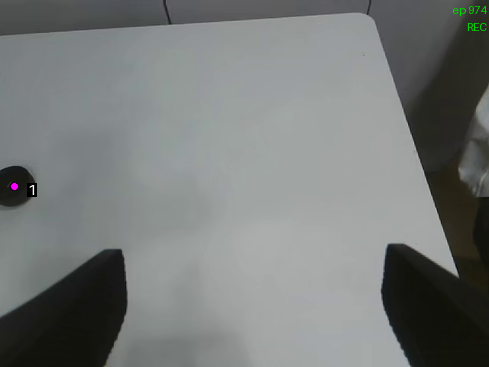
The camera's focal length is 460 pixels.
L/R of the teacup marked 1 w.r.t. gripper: left
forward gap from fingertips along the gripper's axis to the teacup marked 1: 33 cm
